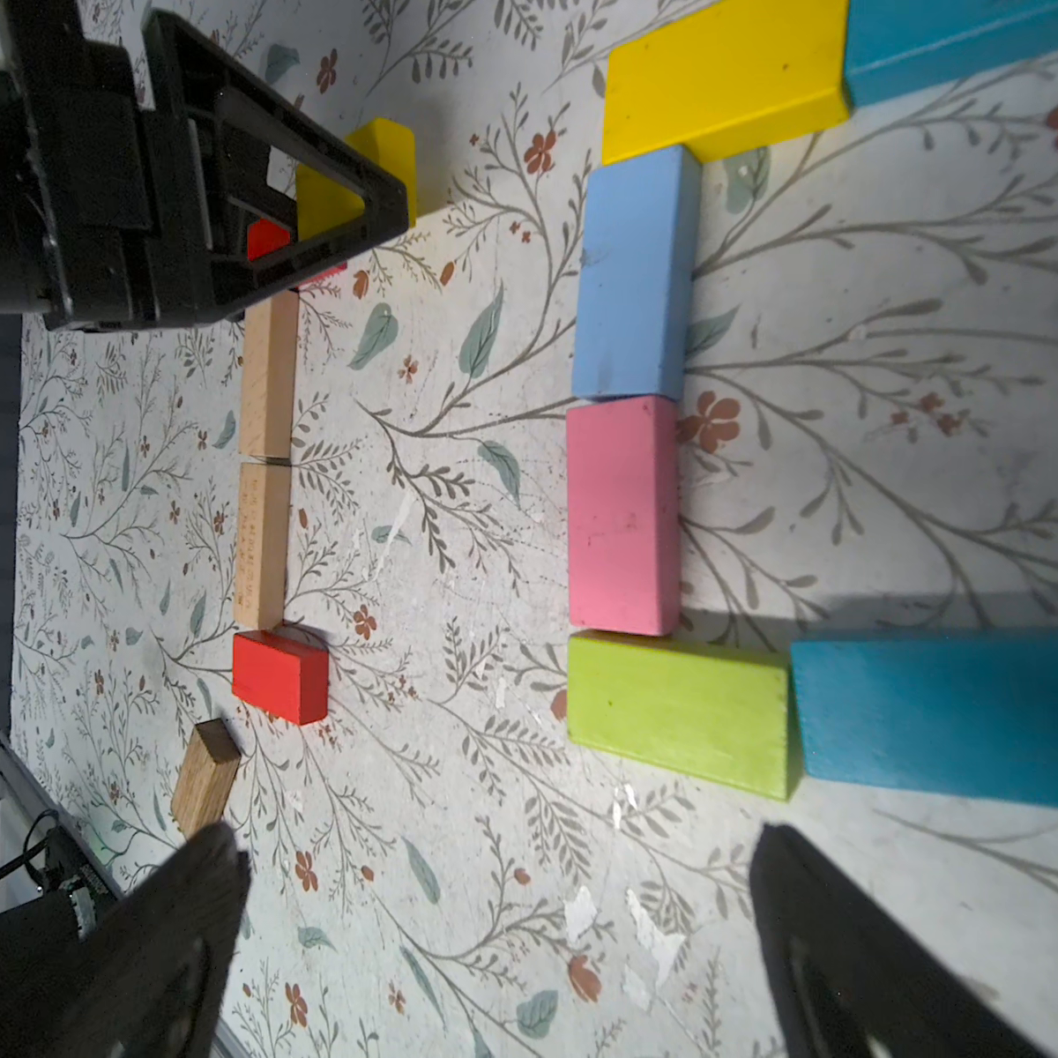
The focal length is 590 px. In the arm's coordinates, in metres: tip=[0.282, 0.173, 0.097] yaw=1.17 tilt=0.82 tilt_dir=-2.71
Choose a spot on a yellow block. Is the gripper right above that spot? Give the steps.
Yellow block: at (731, 82)
Spot straight below the gripper: (684, 742)
Gap right in the image ≈ 0.016 m
Gap up in the image ≈ 0.155 m
Image right, in the arm's axes = (cos(yaw), sin(yaw)) = (cos(1.17), sin(1.17)) = (0.390, 0.921)
Image up, in the arm's axes = (-sin(yaw), cos(yaw)) = (-0.921, 0.390)
Move = gap right × image right + gap up × image up = 0.016 × (0.390, 0.921) + 0.155 × (-0.921, 0.390) = (-0.137, 0.075) m
New position = tip + move = (0.282, 0.173) + (-0.137, 0.075) = (0.145, 0.248) m
Length of the move = √((-0.137)² + 0.075²) = 0.156 m
Lined up (within 0.02 m)? 0.156 ≥ 0.02, so no
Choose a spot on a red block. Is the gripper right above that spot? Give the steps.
Red block: at (278, 666)
Spot straight below the gripper: (684, 742)
Gap right in the image ≈ -0.193 m
Gap up in the image ≈ -0.004 m
Image right, in the arm's axes = (cos(yaw), sin(yaw)) = (cos(1.17), sin(1.17)) = (0.390, 0.921)
Image up, in the arm's axes = (-sin(yaw), cos(yaw)) = (-0.921, 0.390)
Move = gap right × image right + gap up × image up = -0.193 × (0.390, 0.921) + (-0.004) × (-0.921, 0.390) = (-0.072, -0.179) m
New position = tip + move = (0.282, 0.173) + (-0.072, -0.179) = (0.210, -0.006) m
Length of the move = √((-0.072)² + (-0.179)²) = 0.193 m
Lined up (within 0.02 m)? 0.193 ≥ 0.02, so no
